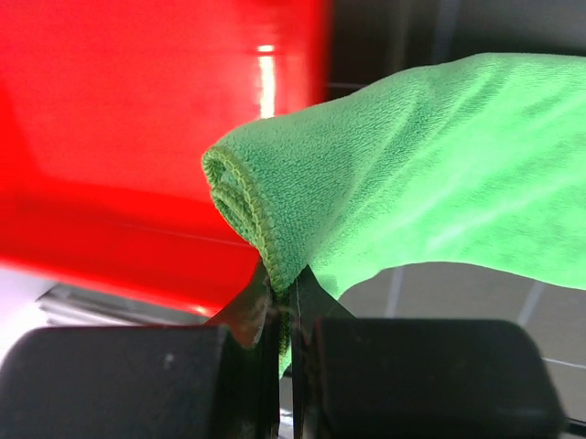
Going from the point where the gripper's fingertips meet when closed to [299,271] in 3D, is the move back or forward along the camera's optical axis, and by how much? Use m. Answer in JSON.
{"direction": "back", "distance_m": 0.027}

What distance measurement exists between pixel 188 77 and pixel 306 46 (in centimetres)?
9.7

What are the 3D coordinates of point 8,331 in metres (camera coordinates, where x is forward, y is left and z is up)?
(0.494, 0.397, -0.153)

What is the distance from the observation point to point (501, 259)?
0.823 ft

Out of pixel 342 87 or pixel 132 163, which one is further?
pixel 132 163

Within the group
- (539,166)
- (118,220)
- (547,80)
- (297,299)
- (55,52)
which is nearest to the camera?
(297,299)

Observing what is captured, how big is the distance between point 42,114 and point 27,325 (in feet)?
1.14

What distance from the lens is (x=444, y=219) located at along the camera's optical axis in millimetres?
232

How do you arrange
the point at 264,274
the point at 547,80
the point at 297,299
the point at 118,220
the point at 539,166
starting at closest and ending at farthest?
the point at 297,299 < the point at 264,274 < the point at 547,80 < the point at 539,166 < the point at 118,220

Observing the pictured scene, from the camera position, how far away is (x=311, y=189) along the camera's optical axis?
0.12 m

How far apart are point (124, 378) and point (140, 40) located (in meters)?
0.30

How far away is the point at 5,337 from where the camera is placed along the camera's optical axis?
1.618ft

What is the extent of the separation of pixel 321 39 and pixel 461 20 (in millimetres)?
82

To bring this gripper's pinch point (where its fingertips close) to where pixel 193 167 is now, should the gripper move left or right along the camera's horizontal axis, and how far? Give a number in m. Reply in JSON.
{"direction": "left", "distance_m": 0.084}

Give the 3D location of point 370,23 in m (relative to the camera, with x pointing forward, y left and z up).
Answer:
(0.218, -0.047, 0.121)

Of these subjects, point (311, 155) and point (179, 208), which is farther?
point (179, 208)

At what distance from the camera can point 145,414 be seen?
0.095ft

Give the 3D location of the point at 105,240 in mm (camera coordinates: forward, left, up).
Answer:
(357, 188, -19)

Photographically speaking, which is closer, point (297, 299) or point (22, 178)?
point (297, 299)

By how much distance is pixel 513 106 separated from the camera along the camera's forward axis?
191 mm

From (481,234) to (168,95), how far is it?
0.26m

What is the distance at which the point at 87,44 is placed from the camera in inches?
11.14

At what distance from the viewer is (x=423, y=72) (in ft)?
0.56

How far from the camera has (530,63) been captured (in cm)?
18.3

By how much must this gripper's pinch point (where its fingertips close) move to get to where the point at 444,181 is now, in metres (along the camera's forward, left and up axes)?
(0.063, -0.093, 0.042)

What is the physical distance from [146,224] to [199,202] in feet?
0.24

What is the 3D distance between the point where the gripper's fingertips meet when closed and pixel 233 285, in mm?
167
